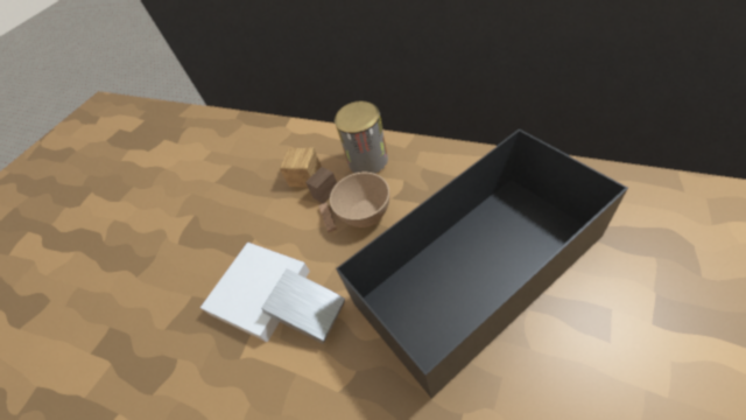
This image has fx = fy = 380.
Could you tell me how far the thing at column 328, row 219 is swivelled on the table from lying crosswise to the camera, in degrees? 70
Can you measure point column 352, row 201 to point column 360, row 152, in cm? 8.2
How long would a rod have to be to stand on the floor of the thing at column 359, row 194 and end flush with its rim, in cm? 4.7
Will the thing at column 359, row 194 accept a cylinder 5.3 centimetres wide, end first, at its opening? yep
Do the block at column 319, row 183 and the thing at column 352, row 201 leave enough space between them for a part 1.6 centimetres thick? yep
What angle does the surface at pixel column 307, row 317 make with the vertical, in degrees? 71
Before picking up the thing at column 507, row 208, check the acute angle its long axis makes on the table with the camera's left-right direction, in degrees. 38
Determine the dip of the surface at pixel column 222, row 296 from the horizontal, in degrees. 0
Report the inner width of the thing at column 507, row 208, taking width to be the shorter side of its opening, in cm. 15.3
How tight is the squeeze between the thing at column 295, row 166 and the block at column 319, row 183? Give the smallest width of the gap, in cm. 1.4
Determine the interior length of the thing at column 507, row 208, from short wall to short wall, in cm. 31.9
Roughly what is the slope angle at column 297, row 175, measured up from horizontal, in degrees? 90
